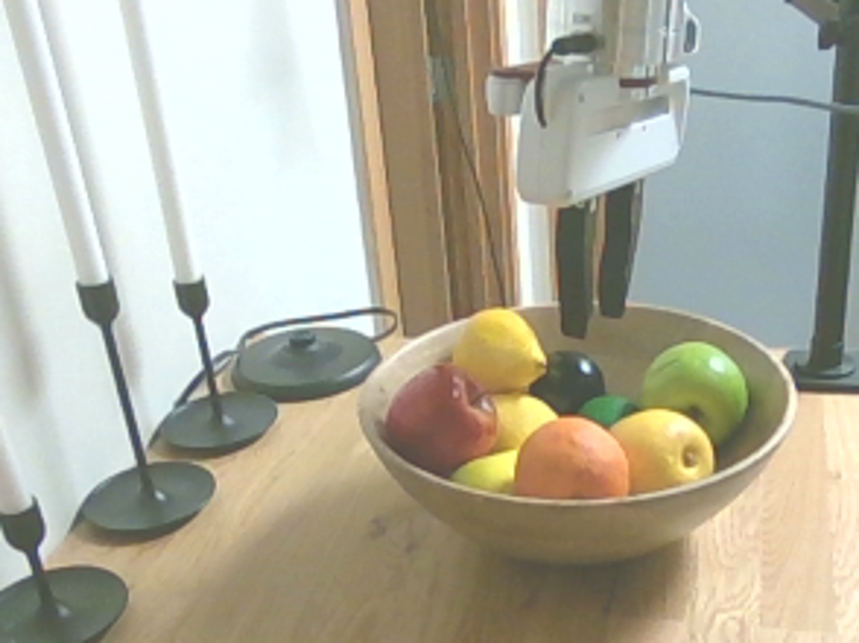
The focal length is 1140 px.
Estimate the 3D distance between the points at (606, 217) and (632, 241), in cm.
2.5
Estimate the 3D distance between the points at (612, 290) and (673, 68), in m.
0.156
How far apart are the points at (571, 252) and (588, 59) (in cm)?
12.0
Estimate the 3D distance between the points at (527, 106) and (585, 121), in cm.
3.7
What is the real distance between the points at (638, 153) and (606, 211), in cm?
5.2
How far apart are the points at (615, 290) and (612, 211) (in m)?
0.056
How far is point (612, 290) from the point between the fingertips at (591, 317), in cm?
3.1
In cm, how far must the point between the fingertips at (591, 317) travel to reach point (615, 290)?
3.1
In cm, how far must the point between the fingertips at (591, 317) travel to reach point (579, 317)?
3.8
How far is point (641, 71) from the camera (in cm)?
71.6
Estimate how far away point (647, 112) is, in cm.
77.1
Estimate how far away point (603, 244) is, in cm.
81.3
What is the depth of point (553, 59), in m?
0.664
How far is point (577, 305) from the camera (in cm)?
76.6
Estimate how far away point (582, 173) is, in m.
0.694
